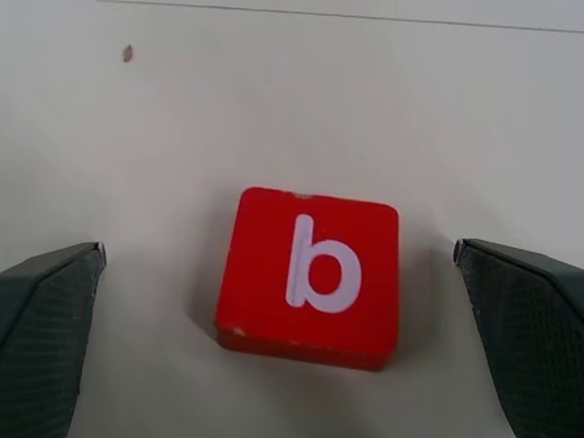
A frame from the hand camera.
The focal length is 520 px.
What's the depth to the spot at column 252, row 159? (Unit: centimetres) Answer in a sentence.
The spot at column 252, row 159 appears at a camera distance of 11.9 cm.

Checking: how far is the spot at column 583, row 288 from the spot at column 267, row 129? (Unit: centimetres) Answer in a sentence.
The distance of the spot at column 583, row 288 from the spot at column 267, row 129 is about 7.5 cm.

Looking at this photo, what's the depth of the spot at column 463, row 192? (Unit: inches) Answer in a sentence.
The depth of the spot at column 463, row 192 is 4.7 in.

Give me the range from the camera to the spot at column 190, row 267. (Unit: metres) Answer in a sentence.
The depth of the spot at column 190, row 267 is 0.105 m.

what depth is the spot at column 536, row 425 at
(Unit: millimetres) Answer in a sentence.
The estimated depth of the spot at column 536, row 425 from the camera is 77 mm.

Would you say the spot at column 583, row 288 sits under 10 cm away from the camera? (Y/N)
Y

